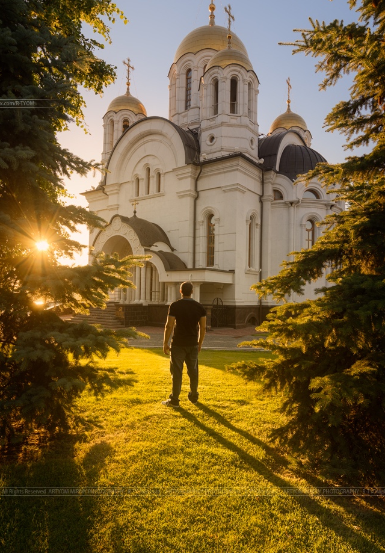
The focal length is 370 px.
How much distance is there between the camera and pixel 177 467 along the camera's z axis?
3410 mm

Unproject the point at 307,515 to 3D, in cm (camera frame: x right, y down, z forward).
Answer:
(85, 177, 278)

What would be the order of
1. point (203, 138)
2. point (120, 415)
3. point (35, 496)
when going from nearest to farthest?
point (35, 496)
point (120, 415)
point (203, 138)

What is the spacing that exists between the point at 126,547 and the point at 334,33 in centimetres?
524

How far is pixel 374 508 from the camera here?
295 centimetres

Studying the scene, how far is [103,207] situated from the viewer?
25.2 meters

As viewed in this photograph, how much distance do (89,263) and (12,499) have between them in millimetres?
2242

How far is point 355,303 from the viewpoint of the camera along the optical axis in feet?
9.84

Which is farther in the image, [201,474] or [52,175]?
[52,175]

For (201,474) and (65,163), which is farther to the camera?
(65,163)

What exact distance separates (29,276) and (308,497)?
3.16 m

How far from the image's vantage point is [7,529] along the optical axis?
8.46 ft

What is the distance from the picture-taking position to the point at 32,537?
2507 mm

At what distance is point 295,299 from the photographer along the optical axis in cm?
1956

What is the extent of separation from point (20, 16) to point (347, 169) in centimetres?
398

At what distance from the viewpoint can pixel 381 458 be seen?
312 centimetres

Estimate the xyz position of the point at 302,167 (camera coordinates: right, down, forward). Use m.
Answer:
(6.81, -6.74, 22.26)

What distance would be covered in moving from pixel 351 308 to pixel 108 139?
95.2 feet

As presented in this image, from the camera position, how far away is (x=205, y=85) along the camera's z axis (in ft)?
67.2

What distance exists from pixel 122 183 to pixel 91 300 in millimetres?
21033

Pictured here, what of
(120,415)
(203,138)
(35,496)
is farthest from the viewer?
(203,138)

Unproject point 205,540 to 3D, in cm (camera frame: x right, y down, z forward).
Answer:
(9, 173, 247)

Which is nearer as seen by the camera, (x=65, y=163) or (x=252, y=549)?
(x=252, y=549)
